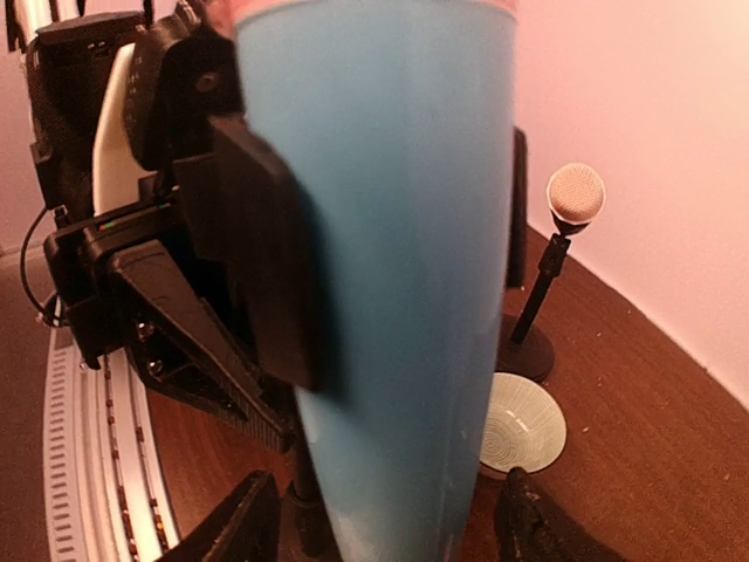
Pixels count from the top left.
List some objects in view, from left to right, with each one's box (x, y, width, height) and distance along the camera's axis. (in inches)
1. white bowl: [480, 372, 86, 101], 13.9 in
2. microphone on black stand: [495, 164, 111, 218], 10.8 in

